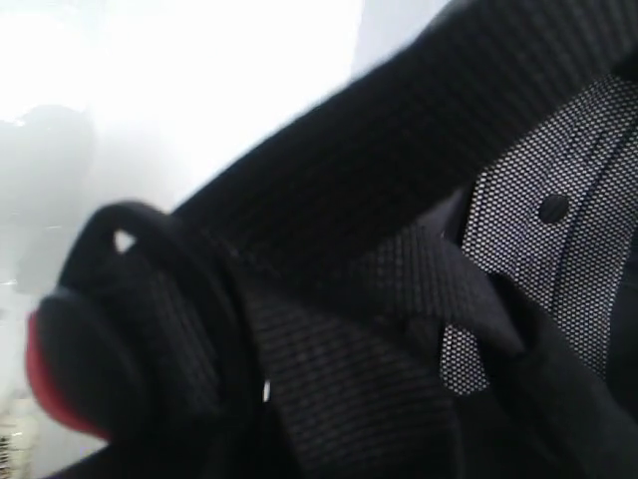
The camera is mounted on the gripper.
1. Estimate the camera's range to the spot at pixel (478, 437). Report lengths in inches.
roughly 2.7 inches
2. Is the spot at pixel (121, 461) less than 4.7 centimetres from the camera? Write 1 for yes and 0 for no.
0
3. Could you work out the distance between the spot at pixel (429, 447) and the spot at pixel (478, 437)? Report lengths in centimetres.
roughly 0.8 centimetres
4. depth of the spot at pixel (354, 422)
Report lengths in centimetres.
roughly 7.1 centimetres
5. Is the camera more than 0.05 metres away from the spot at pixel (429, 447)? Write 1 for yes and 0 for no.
1
